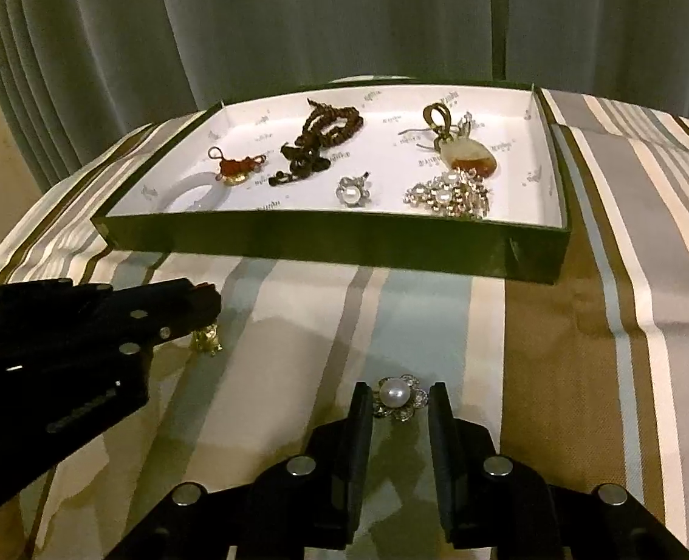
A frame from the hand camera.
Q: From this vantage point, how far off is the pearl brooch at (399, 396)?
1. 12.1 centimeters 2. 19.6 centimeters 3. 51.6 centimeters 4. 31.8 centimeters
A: 1
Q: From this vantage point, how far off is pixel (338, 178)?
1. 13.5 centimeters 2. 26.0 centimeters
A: 2
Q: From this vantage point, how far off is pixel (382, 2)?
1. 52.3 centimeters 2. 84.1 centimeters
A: 1
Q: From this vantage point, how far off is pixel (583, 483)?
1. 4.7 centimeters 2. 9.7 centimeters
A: 2
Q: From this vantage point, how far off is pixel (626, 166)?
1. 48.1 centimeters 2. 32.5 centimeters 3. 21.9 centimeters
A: 3
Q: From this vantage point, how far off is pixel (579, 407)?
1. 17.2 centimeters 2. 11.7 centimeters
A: 2
